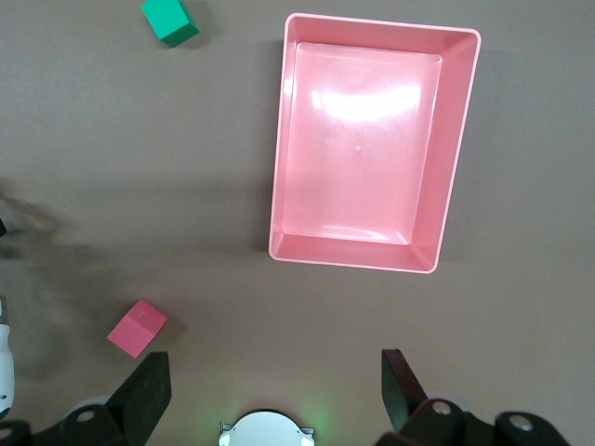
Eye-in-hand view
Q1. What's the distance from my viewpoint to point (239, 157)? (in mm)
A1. I'd estimate 576 mm.

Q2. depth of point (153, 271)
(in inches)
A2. It's roughly 24.9 in from the lens.

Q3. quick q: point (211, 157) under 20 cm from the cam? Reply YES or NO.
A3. NO.

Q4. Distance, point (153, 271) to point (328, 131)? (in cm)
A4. Roughly 38.5 cm.

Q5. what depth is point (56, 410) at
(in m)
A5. 0.716 m.

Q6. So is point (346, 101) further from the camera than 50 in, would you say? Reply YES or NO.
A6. NO.

